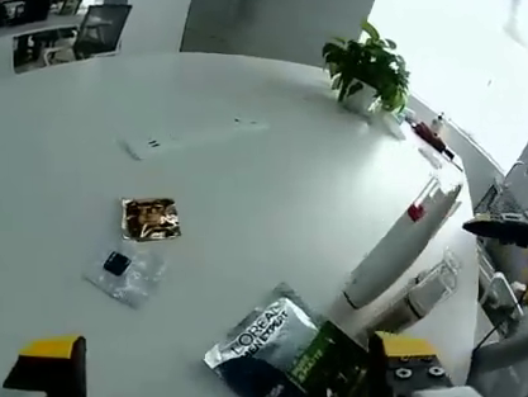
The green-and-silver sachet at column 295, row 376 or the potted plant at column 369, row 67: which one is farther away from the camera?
potted plant
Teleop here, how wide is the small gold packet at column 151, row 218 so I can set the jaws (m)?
0.062
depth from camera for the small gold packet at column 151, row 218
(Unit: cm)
28.6
